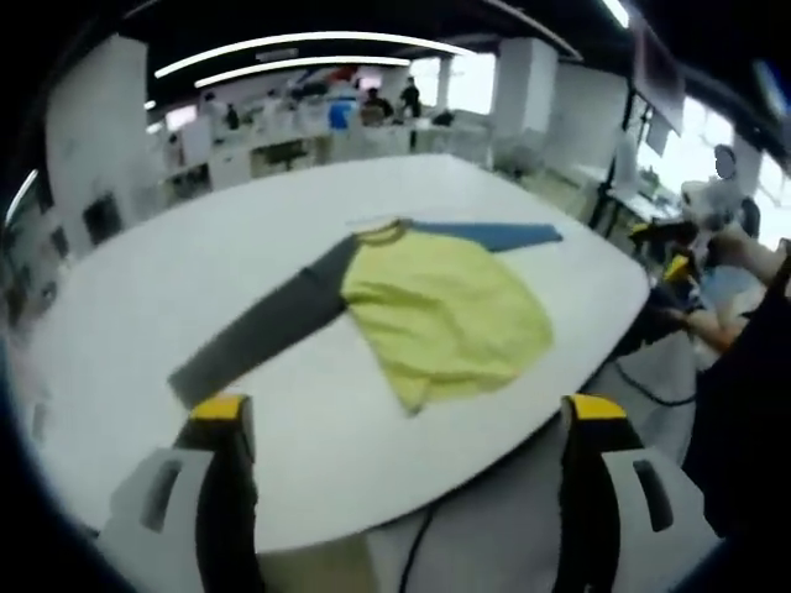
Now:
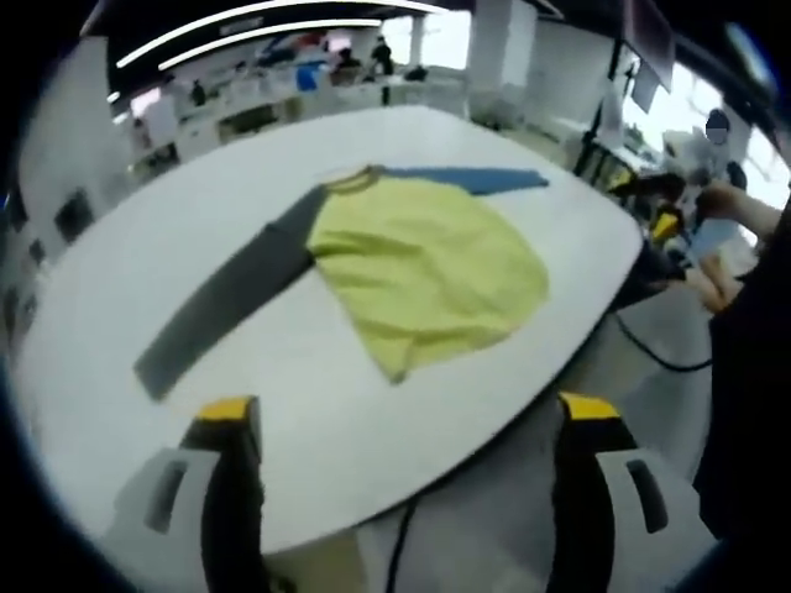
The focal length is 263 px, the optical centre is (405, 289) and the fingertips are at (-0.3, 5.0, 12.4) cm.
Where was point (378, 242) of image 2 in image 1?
[404, 294]
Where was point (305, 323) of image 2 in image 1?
[337, 360]
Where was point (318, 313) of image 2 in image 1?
[348, 352]
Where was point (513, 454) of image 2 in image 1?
[518, 477]
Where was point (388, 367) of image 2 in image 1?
[407, 401]
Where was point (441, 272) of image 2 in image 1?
[458, 324]
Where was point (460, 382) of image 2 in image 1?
[468, 417]
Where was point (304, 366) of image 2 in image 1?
[334, 395]
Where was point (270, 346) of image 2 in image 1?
[304, 376]
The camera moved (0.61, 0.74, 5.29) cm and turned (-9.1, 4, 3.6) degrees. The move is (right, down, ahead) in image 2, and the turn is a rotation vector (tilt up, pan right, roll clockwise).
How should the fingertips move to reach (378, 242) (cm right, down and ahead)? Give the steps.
Same point in image 1: (404, 294)
Lens distortion: small
Corrected for the turn = (404, 294) rotated by (9.1, -4, -3.6) degrees = (384, 253)
Disparity in y = 253 - 242 = 11 px
Pixels from centre = 253 - 289 = -36 px
Depth = (focal length * move down - pixels from centre * move ahead) / disparity = (263 * 0.74 - (-36) * 5.29) / 11 = (194.62 - (-190.44)) / 11 = 385.06 / 11 = 35.0 cm
Right of the camera = (x - centre x) * depth / focal length = (378 - 405) * 35.0 / 263 = -3.6 cm
Down from the camera = (y - centre y) * depth / focal length = (242 - 289) * 35.0 / 263 = -6.3 cm
From the fingertips = (right, down, depth) - fingertips = (-3.6, -6.3, 35.0) - (-0.3, 5.0, 12.4) = (-3.3, -11.3, 22.6) cm
Is that point where the fingertips would close? no
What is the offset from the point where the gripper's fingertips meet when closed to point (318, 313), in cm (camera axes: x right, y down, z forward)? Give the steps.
Same point in image 1: (348, 352)
Lens distortion: too large to triangulate
Estimated depth: about 29.9 cm
Right of the camera: about -10.3 cm
Down from the camera: about 2.8 cm
From the fingertips = (right, down, depth) - fingertips = (-10.3, 2.8, 29.9) - (-0.3, 5.0, 12.4) = (-10.0, -2.2, 17.5) cm
Is that point where the fingertips would close? no
